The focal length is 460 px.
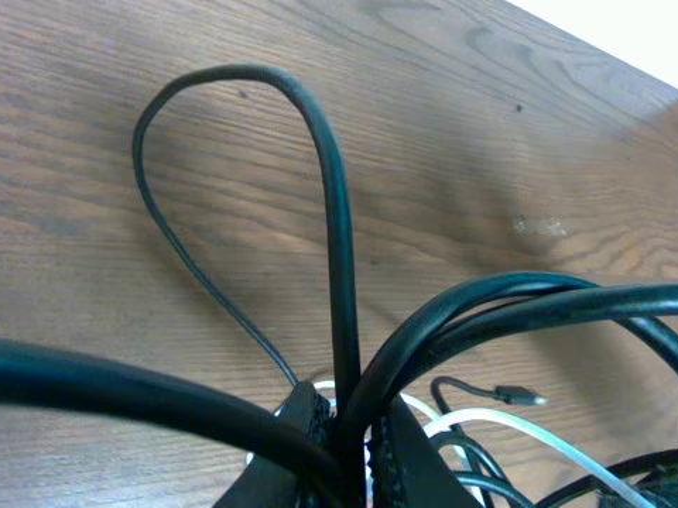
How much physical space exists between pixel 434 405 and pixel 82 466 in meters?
0.230

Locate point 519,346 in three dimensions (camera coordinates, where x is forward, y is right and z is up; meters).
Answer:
(0.407, 0.162, -0.083)

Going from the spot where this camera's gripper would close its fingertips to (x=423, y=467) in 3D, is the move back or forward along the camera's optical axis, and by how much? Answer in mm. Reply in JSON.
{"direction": "back", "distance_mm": 35}

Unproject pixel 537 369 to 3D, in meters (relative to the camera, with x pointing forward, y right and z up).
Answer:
(0.412, 0.181, -0.105)

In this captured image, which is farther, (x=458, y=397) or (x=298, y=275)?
(x=458, y=397)

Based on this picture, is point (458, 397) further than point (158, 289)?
Yes

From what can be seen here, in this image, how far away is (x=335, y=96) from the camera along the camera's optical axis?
15.04 inches

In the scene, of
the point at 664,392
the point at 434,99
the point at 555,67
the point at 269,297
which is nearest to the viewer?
the point at 269,297

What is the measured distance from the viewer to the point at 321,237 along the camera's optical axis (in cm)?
33.6

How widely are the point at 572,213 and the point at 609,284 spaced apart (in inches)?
3.55

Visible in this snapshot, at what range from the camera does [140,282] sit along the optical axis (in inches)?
10.49

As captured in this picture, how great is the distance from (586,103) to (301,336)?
53.5 cm

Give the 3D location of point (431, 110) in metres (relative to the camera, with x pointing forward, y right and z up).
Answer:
(0.440, 0.089, 0.138)

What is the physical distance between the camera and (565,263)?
47.8cm

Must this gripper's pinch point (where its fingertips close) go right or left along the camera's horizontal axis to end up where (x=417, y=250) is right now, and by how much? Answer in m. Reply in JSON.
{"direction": "right", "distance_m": 0.063}

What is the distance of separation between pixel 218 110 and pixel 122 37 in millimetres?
74

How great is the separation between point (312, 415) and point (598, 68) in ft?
2.482

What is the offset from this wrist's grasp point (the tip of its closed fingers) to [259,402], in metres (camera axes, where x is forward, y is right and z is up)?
(0.186, -0.050, -0.057)

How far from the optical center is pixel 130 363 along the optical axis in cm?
25.3

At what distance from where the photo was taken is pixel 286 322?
11.97 inches

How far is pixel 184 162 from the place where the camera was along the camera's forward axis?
30.0 cm

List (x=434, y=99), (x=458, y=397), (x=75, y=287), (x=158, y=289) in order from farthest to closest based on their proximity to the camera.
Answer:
(x=434, y=99) → (x=458, y=397) → (x=158, y=289) → (x=75, y=287)

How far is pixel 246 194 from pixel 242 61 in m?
0.108

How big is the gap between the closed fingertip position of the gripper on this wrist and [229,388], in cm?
19.7

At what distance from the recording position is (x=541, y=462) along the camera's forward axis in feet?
1.256

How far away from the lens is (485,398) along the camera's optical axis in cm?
37.1

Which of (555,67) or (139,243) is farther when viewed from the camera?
(555,67)
